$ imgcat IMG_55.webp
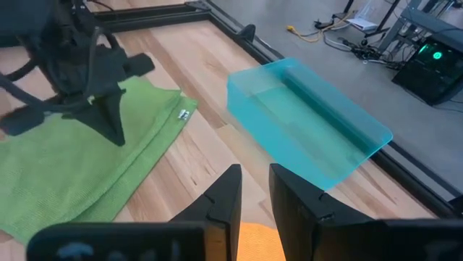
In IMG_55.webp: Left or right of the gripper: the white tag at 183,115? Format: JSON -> {"answer": "left"}
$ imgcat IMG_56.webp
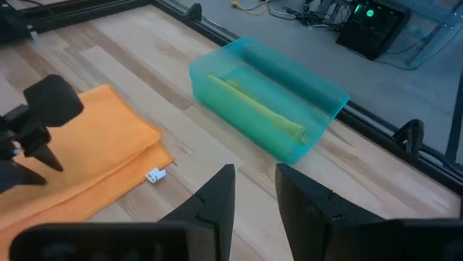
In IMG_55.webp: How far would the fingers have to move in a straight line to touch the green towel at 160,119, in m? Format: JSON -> {"answer_m": 0.337}
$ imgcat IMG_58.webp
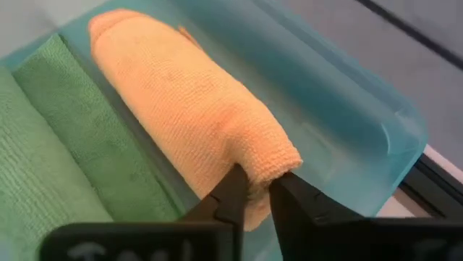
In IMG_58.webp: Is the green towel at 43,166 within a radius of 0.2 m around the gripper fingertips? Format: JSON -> {"answer": true}
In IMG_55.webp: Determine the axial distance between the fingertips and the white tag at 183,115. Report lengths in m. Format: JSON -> {"answer_m": 0.319}
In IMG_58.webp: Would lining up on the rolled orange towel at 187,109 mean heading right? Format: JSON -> {"answer": false}
